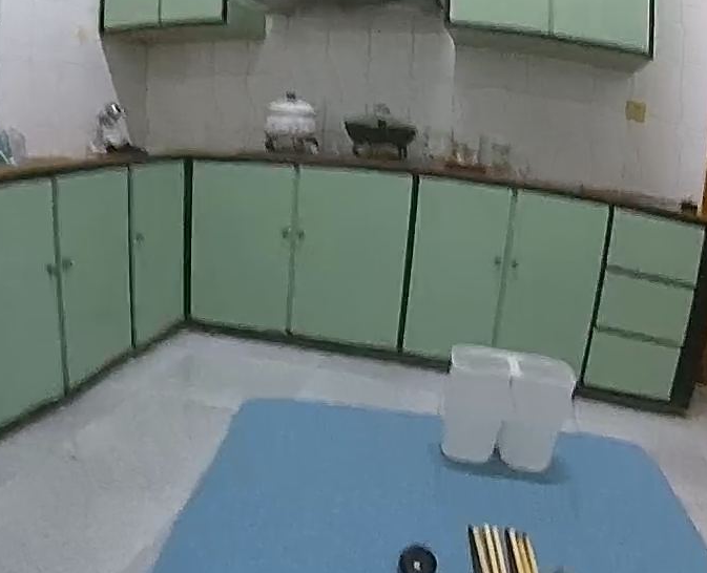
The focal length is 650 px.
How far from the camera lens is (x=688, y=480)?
6.045ft

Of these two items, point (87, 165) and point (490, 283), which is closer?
point (87, 165)

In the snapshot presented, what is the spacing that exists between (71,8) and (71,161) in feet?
3.391

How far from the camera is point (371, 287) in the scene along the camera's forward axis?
254.5cm

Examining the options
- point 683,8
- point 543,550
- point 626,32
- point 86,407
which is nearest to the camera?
point 543,550

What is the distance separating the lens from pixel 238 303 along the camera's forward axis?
270.6 cm

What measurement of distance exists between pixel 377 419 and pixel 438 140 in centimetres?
184.3

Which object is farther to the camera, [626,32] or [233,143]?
[233,143]

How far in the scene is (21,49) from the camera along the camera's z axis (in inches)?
88.22

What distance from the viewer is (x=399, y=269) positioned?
250.1 cm

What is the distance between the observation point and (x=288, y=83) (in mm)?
2997

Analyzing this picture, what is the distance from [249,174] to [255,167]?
0.042 metres

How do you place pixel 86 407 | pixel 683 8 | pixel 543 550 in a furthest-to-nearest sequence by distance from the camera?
pixel 683 8, pixel 86 407, pixel 543 550

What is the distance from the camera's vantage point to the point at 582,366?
2.397 meters

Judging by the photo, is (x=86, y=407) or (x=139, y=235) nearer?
(x=86, y=407)

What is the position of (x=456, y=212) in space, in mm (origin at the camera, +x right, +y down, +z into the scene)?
(385, -284, 2401)

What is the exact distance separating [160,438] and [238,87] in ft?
6.273

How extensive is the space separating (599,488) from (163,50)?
3.067 m

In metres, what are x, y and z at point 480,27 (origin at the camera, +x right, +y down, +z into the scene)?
(0.502, -1.012, 2.333)

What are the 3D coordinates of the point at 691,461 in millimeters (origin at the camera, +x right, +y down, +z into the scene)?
(1198, 545, 1978)

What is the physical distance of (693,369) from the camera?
2.274 metres

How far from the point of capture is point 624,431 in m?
2.164

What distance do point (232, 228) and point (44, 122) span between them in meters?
0.928
